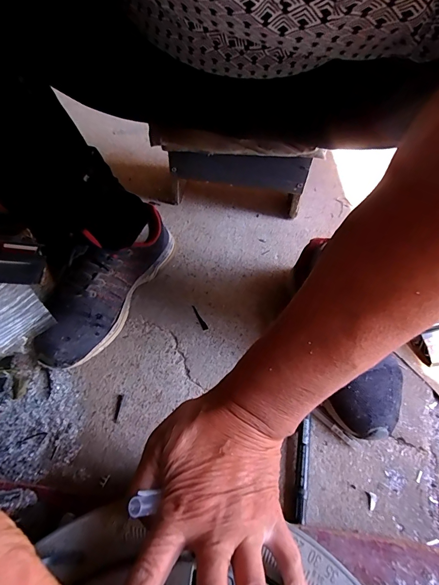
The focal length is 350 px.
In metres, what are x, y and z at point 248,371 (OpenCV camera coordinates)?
(0.022, 0.061, 0.266)

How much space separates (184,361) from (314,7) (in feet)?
1.296

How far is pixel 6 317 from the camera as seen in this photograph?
0.429 meters

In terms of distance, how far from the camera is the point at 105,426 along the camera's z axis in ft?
1.363

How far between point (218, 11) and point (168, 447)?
0.946 ft

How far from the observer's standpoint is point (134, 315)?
521mm

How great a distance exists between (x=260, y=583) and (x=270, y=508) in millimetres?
46

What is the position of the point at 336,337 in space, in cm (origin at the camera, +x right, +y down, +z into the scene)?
(7.7, 3.0, 23.0)

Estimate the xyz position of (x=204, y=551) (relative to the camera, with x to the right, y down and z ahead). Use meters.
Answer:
(-0.010, 0.167, 0.224)

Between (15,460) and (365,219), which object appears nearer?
(365,219)

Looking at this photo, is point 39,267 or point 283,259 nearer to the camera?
point 39,267

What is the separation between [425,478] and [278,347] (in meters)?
0.294

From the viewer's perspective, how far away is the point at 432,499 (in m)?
0.382

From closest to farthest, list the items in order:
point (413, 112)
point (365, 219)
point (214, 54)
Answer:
point (365, 219) → point (214, 54) → point (413, 112)

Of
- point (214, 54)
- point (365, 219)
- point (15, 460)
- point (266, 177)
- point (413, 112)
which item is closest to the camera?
point (365, 219)

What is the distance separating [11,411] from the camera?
1.374 ft

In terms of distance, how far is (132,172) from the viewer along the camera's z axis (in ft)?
2.531

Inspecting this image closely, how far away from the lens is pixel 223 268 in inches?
23.57

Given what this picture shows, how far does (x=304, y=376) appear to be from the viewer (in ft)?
0.801

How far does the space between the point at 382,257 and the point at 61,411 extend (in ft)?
1.299

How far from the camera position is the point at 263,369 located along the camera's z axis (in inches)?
10.07

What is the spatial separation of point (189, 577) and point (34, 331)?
321 millimetres

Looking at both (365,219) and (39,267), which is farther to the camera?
(39,267)
